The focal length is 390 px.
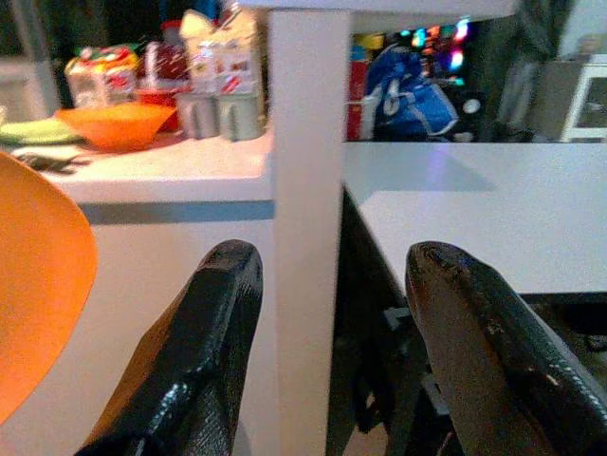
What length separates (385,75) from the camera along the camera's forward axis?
3.631ft

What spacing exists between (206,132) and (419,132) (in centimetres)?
68.4

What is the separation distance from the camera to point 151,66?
84.4cm

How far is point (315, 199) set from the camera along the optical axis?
1.762 feet

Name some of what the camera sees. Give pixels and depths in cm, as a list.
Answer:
- white pillar (306, 191): 53.1 cm

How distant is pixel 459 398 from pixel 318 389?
696 mm

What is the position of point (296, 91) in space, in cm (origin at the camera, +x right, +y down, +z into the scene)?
(-0.7, -16.2, 47.1)

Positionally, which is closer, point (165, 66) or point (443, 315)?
point (443, 315)

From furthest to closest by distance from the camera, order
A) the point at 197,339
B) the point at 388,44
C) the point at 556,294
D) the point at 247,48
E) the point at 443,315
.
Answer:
the point at 388,44
the point at 247,48
the point at 556,294
the point at 443,315
the point at 197,339

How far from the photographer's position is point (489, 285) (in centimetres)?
7.2

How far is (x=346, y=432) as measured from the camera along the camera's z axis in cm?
99.8

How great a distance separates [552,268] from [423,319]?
0.462m

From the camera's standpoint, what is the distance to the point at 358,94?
3.393 feet

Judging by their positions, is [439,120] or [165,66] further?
[439,120]

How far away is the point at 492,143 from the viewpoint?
1.030 metres

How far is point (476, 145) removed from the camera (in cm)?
100.9

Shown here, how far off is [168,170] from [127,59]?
49.2 cm

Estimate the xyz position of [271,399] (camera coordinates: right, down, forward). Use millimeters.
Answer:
(-57, 337, 728)
